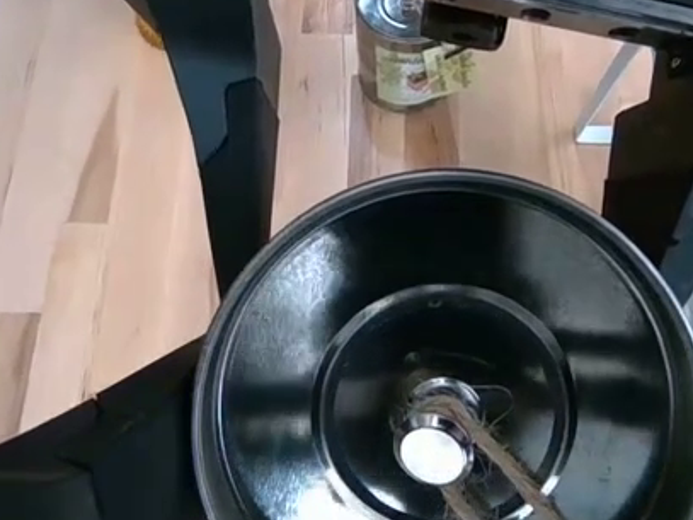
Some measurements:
The camera's distance to the wick at pixel (506, 469) comes out to 0.081 metres.
The camera's distance to the point at (68, 229) comes out to 0.437 metres.
The camera's distance to the point at (111, 481) comes out to 0.064 metres.
The camera's distance to the point at (113, 304) comes out to 0.418 metres.
